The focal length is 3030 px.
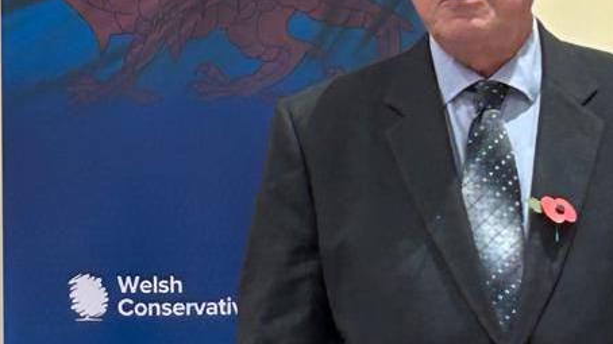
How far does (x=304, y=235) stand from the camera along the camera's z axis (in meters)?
4.36

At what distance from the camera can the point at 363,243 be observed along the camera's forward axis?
4.25 meters

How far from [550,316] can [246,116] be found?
9.45 ft

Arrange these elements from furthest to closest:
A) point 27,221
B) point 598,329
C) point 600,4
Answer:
point 600,4 > point 27,221 > point 598,329

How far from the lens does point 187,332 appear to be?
6.82 metres

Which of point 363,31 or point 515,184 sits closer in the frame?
point 515,184

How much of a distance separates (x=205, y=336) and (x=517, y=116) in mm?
2536

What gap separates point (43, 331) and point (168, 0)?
805mm

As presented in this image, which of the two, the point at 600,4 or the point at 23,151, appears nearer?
the point at 23,151

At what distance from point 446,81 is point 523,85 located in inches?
4.7

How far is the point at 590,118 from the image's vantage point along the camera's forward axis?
14.2ft

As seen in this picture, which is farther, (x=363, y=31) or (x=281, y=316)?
(x=363, y=31)

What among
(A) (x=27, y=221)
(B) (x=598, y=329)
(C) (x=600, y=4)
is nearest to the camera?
(B) (x=598, y=329)

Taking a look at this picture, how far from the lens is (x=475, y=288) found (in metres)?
4.08

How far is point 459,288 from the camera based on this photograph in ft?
13.4

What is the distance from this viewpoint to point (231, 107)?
6.87 m

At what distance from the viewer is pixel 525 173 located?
14.0ft

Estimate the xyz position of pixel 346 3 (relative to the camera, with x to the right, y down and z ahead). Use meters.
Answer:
(0.09, -0.38, 6.90)

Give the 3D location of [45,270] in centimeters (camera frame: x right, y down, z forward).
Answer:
(-59, 22, 680)

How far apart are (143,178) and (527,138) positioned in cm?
256

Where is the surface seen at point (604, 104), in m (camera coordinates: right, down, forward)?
(0.43, -0.10, 4.38)

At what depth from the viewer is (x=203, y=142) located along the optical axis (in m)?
6.83

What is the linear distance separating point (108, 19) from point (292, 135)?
8.06 feet
